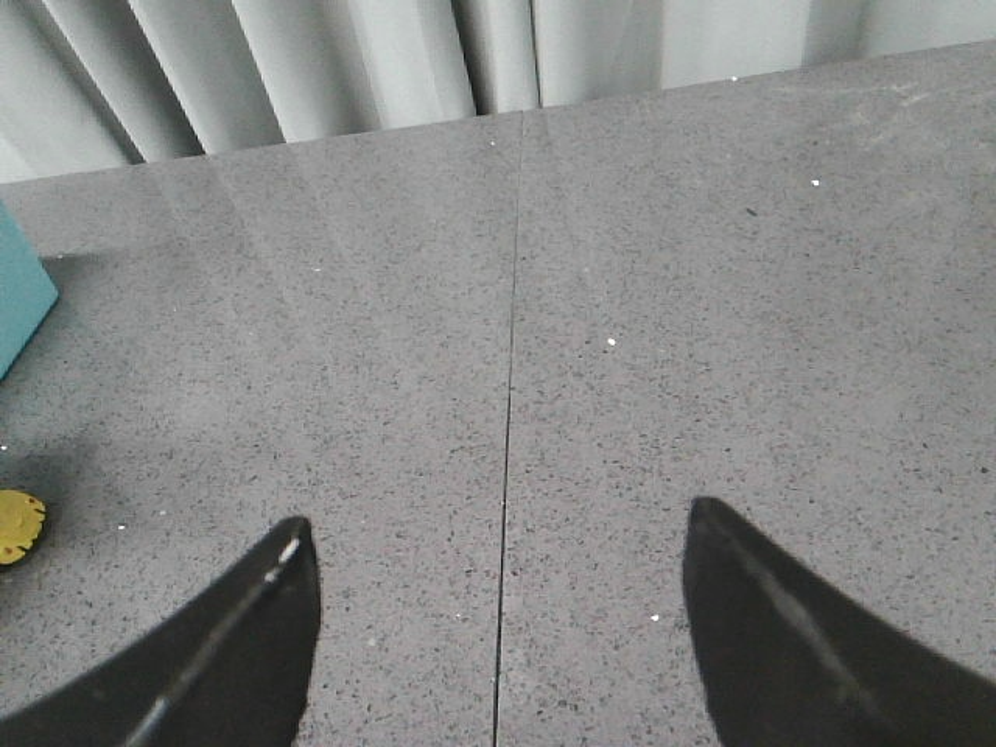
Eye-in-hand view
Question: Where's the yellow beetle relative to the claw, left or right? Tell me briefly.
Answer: Left.

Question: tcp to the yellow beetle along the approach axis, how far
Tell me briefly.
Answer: 27.4 cm from the fingertips.

